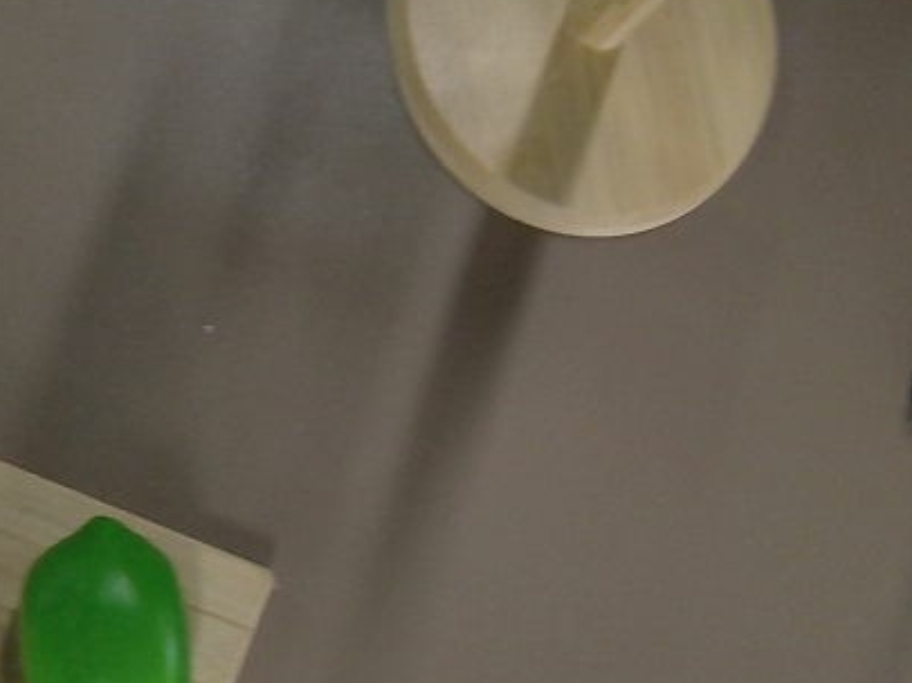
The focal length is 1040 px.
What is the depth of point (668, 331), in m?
0.392
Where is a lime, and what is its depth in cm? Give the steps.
Pixel: (106, 643)
Edges: (21, 643), (189, 643)
Apparent span = 189 - 21 = 168 px
Physical span ≈ 4.7 cm
Depth = focal length * physical span / apparent span = 1040 * 4.7 / 168 = 29.1 cm
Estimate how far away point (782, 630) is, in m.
0.391
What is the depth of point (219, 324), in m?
0.363
